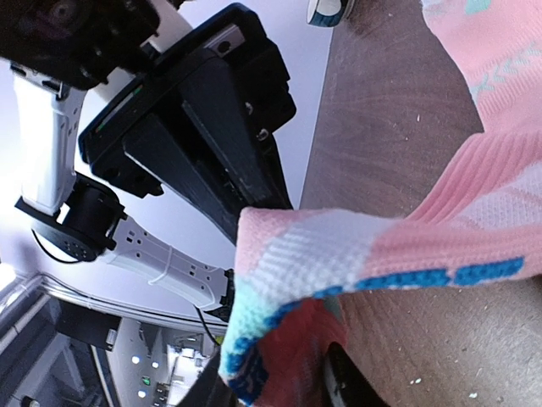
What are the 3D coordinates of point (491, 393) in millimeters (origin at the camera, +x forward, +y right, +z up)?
(89, 105, -93)

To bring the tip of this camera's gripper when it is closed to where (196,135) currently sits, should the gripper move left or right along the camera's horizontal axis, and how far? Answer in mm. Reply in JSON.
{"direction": "left", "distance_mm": 33}

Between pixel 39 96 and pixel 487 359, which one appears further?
pixel 39 96

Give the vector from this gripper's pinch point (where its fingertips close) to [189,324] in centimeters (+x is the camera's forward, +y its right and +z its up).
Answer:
(62.1, -23.6, -28.0)

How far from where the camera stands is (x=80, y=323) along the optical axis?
2.395 feet

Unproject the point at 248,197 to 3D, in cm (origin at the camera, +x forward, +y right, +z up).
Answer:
(9.5, -0.9, 0.1)

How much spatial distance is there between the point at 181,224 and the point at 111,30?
624 millimetres

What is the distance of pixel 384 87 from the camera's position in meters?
0.268

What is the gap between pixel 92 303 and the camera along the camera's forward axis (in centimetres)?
68.1

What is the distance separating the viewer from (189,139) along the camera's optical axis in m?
0.108

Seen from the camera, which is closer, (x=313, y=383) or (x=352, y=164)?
(x=313, y=383)

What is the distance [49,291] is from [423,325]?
95.2 centimetres

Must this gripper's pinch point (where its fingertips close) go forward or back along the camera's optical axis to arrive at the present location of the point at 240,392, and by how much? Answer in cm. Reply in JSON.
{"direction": "back", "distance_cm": 3.3}

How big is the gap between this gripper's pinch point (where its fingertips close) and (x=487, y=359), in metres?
0.107

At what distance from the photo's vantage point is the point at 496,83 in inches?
4.50

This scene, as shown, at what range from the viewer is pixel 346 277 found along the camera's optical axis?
0.048 m

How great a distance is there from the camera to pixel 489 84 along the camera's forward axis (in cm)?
11.9

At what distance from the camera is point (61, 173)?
23.6cm

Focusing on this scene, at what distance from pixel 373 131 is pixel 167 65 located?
235 mm

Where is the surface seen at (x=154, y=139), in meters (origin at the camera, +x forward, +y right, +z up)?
(0.097, -0.044, 0.023)

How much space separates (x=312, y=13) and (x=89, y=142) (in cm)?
42.2

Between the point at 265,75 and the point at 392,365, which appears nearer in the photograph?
the point at 265,75

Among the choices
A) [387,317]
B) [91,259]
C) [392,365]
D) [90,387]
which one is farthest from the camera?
[90,387]

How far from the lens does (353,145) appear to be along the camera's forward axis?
341mm

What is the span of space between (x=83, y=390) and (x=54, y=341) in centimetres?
117.6

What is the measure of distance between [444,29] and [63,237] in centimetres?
42.3

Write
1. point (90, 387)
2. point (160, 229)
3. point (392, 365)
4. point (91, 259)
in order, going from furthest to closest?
point (90, 387) > point (160, 229) > point (91, 259) > point (392, 365)
